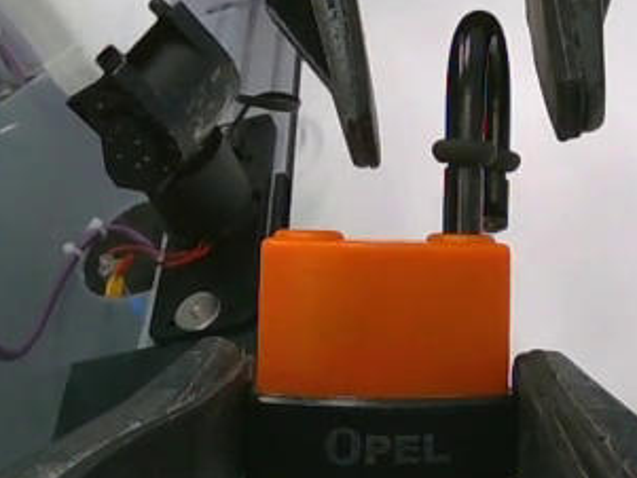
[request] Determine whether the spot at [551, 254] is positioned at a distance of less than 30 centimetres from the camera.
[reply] Nope.
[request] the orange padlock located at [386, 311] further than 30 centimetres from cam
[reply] Nope.
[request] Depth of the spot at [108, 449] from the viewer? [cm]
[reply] 9.2 centimetres.
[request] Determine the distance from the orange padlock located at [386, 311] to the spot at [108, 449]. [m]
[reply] 0.052 metres.
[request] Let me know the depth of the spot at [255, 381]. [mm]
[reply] 133 millimetres.
